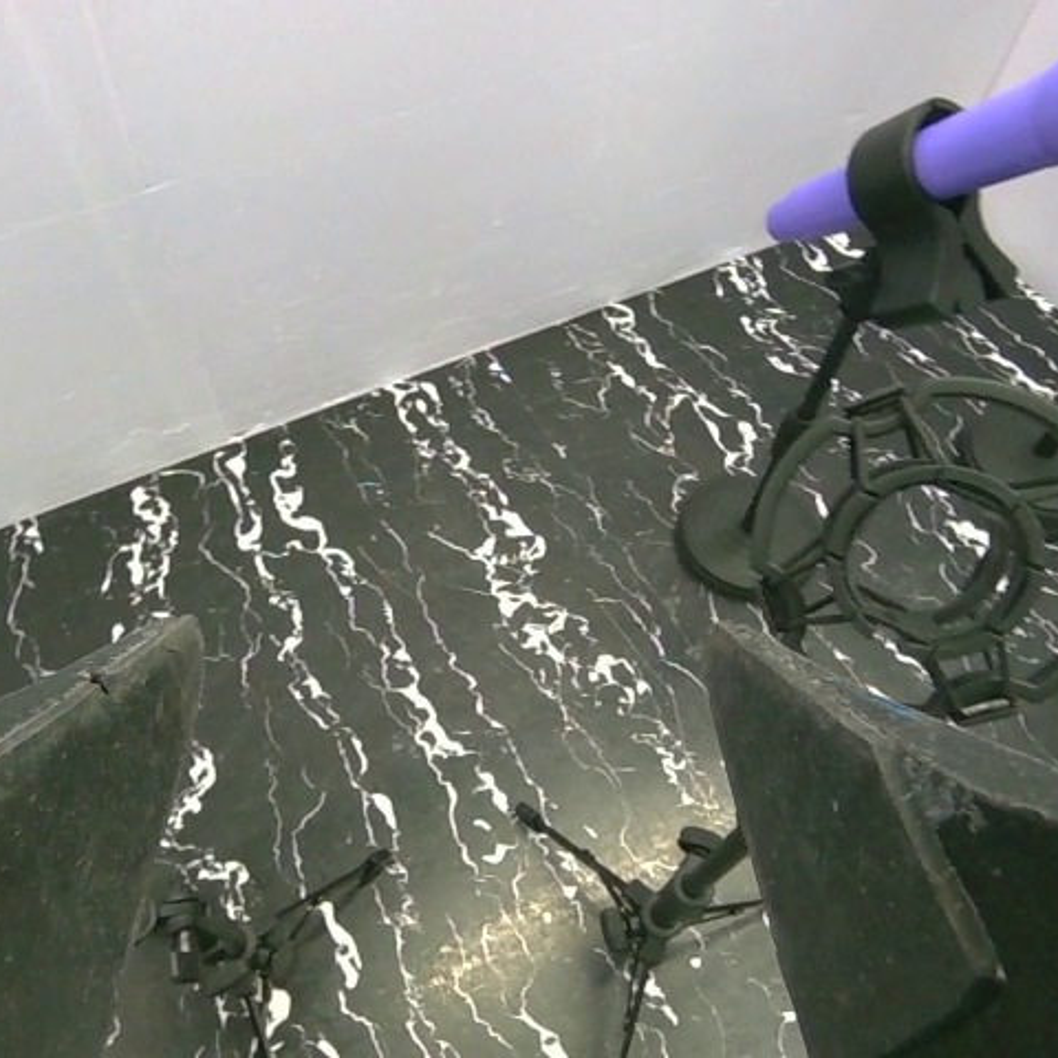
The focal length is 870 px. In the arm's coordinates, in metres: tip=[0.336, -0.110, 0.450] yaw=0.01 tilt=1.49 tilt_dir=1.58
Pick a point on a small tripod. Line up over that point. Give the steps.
Small tripod: at (644, 915)
Spot straight below the gripper: (460, 991)
Offset right in the image ≈ 0.096 m
Offset up in the image ≈ 0.025 m
Image right, in the arm's axes = (cos(yaw), sin(yaw)) = (cos(0.01), sin(0.01)) = (1.000, 0.010)
Image up, in the arm's axes = (-sin(yaw), cos(yaw)) = (-0.010, 1.000)
Move = offset right × image right + offset up × image up = 0.096 × (1.000, 0.010) + 0.025 × (-0.010, 1.000) = (0.096, 0.026) m
New position = tip + move = (0.336, -0.110) + (0.096, 0.026) = (0.432, -0.084) m
Length of the move = √(0.096² + 0.026²) = 0.099 m
Lined up to begin with (within 0.02 m)? 0.099 ≥ 0.02, so no
